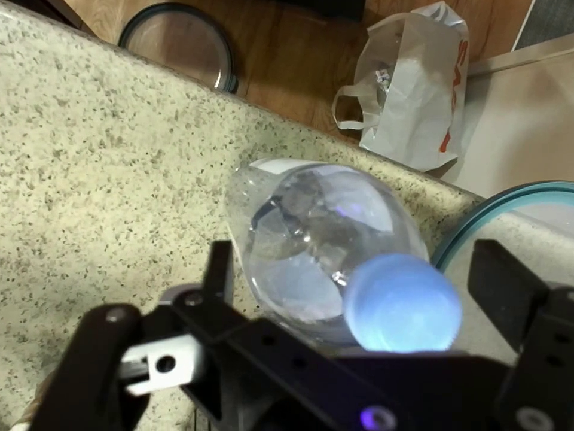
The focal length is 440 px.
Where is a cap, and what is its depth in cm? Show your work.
Pixel: (403, 302)
Edge pixels: (342, 302), (460, 302)
Apparent size = 460 - 342 = 118 px
Physical size: about 3.4 cm
Distance = focal length * physical size / apparent size = 440 * 3.4 / 118 = 12.7 cm
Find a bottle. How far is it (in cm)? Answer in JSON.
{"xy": [300, 239], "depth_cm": 17.6}
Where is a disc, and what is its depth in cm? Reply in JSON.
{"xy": [557, 194], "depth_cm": 40.4}
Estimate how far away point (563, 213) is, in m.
0.417
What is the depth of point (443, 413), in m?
0.081
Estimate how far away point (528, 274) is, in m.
0.132
